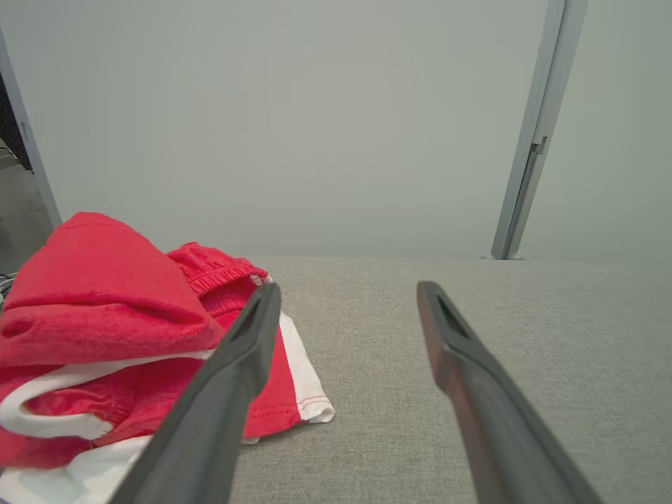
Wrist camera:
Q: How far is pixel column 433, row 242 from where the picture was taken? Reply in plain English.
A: About 77.1 cm.
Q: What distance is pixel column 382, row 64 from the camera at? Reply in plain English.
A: Approximately 62.8 cm.
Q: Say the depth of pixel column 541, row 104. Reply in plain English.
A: Somewhere near 64.6 cm.
